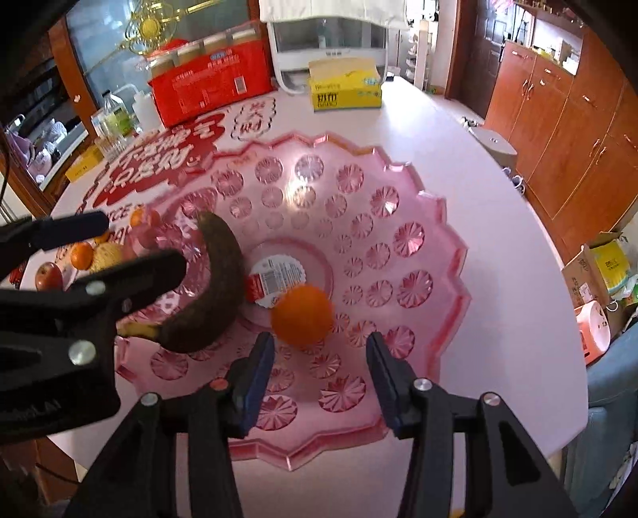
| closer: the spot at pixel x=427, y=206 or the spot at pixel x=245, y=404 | the spot at pixel x=245, y=404 |
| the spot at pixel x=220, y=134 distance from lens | 14.7 in |
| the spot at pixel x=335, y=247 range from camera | 8.7 in |
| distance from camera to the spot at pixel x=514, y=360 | 6.3 in |
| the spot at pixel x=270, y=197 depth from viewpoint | 9.3 in |
